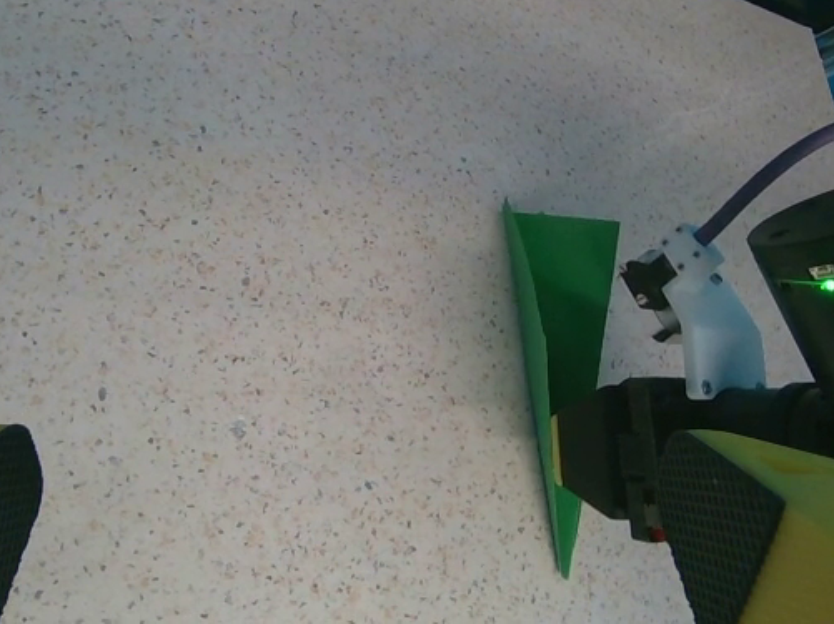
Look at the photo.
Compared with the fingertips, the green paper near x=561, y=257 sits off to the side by 13.7 cm to the right.
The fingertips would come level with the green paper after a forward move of 29.5 cm.
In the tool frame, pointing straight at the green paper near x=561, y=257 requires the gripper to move down.
